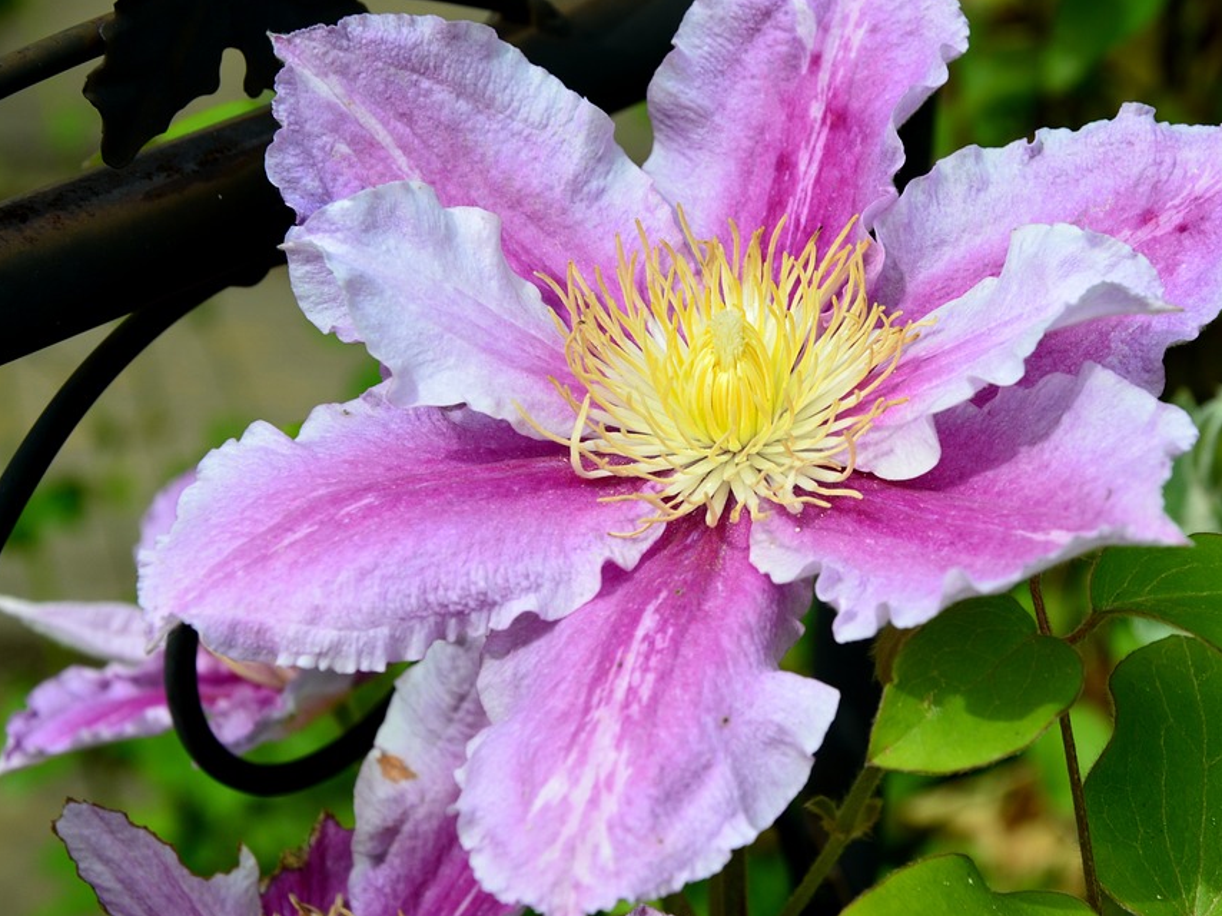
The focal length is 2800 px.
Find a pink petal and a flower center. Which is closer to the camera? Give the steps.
Pink petal: at (381, 536), depth ≈ 33.9 cm
Flower center: at (726, 374), depth ≈ 37.5 cm
Compare the depths: 33.9 < 37.5
Closer to the camera: pink petal
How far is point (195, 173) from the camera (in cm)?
37.3
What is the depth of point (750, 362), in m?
0.375
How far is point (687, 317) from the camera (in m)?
0.376
